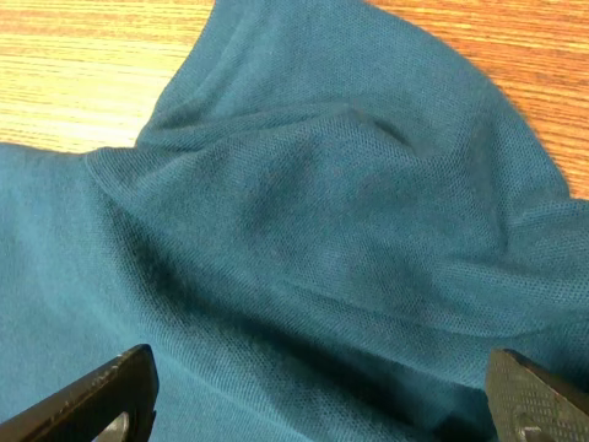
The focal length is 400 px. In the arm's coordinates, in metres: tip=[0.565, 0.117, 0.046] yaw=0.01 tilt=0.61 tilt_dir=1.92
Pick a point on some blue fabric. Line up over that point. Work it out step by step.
Blue fabric: pixel (331, 237)
Where the gripper would land: (361, 337)
Gap right in the image ≈ -0.010 m
Gap up in the image ≈ 0.036 m
Image right, in the arm's axes = (cos(yaw), sin(yaw)) = (cos(0.01), sin(0.01)) = (1.000, 0.010)
Image up, in the arm's axes = (-sin(yaw), cos(yaw)) = (-0.010, 1.000)
Move = gap right × image right + gap up × image up = -0.010 × (1.000, 0.010) + 0.036 × (-0.010, 1.000) = (-0.010, 0.036) m
Target = tip + move = (0.565, 0.117) + (-0.010, 0.036) = (0.555, 0.153) m
Length of the move = √((-0.010)² + 0.036²) = 0.037 m
Lined up to begin with (within 0.02 m)? 0.037 ≥ 0.02, so no
